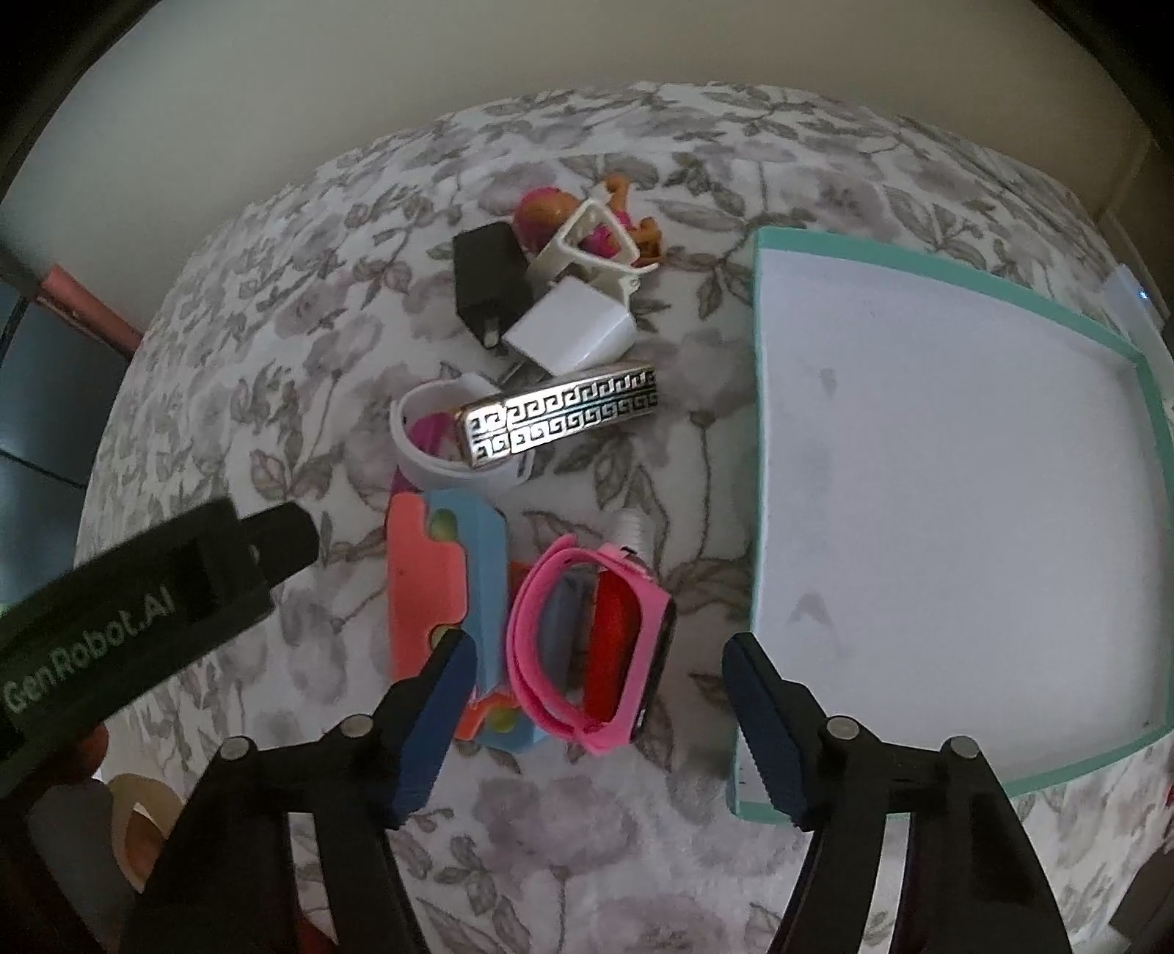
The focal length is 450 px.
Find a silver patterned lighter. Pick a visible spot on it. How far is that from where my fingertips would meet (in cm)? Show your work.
Where the fingertips would meet: at (599, 641), depth ≈ 12.9 cm
Silver patterned lighter: at (503, 425), depth ≈ 14.7 cm
Ahead = object depth − fingertip depth = 14.7 − 12.9 = 1.8 cm
Right of the fingertips ≈ -3.2 cm
Down from the fingertips ≈ -6.7 cm
Total distance = √(ahead² + right² + down²) = √(1.8² + (-3.2)² + (-6.7)²) = 7.6 cm
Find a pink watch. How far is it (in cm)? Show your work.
Pixel: (536, 693)
Edge pixels: (553, 736), (619, 547)
Size in the image = √((619 − 553)² + (736 − 547)²) = 200 px
Actual size ≈ 6.0 cm
Depth = focal length × actual size / size in the image = 450 × 6.0 / 200 = 13.5 cm
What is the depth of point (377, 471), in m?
0.203
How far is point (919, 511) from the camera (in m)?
0.145
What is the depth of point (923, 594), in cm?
13.8
